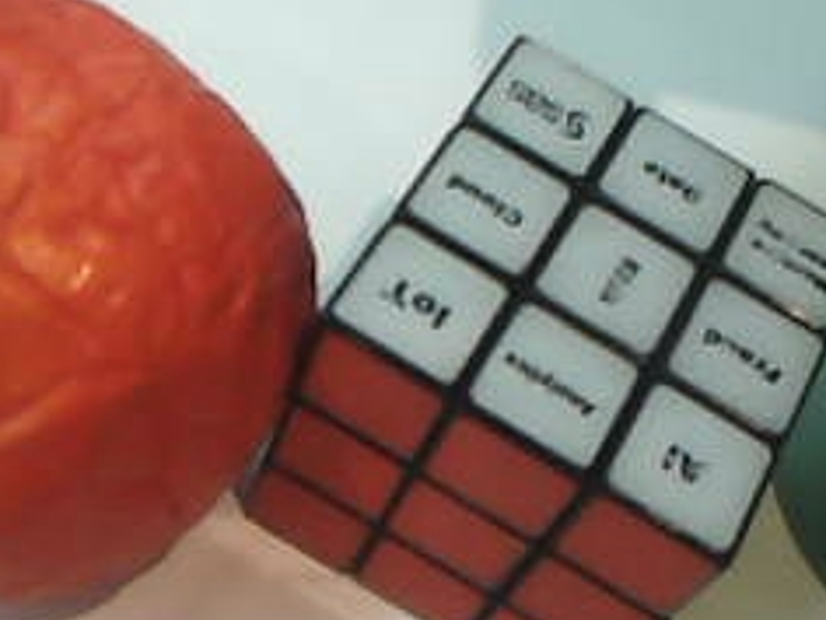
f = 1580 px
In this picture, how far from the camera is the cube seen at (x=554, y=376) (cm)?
19.2 centimetres

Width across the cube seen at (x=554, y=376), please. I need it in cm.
5.6 centimetres

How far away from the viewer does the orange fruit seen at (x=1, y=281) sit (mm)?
168 millimetres

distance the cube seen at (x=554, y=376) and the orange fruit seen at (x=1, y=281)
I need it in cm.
6.6 centimetres

